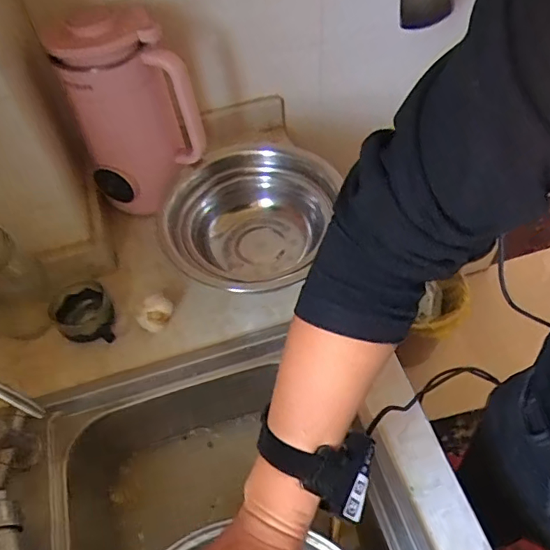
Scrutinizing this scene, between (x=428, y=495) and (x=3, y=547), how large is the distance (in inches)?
16.90

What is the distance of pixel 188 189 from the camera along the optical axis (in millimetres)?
744

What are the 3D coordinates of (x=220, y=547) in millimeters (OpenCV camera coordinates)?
(-41, 205, 379)

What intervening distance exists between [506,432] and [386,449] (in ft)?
0.466

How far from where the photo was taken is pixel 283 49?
0.834 meters

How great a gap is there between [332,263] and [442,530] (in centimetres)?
34.7

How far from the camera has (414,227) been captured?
1.080 ft

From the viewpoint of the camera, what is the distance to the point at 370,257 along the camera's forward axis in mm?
346

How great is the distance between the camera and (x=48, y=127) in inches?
25.39

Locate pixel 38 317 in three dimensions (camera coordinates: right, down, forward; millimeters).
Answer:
(-327, 58, 694)

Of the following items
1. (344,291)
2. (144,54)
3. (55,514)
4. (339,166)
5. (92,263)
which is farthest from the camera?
(339,166)

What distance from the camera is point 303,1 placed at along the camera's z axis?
30.13 inches

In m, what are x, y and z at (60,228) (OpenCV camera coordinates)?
(-0.295, -0.064, 0.692)

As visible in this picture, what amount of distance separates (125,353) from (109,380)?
3.8cm

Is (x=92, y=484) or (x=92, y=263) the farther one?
(x=92, y=263)

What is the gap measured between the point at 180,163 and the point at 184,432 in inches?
15.66

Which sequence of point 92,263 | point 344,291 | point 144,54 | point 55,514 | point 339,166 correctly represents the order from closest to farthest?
point 344,291 < point 55,514 < point 144,54 < point 92,263 < point 339,166

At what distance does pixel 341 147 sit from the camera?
1077 millimetres

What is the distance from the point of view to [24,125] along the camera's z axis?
56.7cm

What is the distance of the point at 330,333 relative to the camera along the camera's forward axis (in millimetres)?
368

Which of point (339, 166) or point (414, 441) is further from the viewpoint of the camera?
point (339, 166)

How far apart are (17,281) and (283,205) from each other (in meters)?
0.385

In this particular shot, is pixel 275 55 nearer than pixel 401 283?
No
